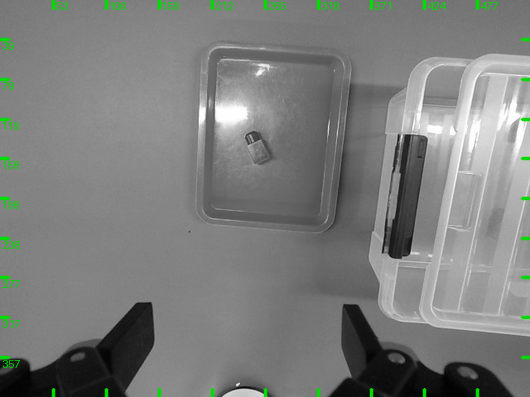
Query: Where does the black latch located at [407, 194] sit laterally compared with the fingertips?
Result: Right 21 cm.
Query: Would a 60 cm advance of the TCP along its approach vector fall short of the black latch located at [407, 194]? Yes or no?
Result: No.
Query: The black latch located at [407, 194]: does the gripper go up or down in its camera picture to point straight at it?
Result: Up.
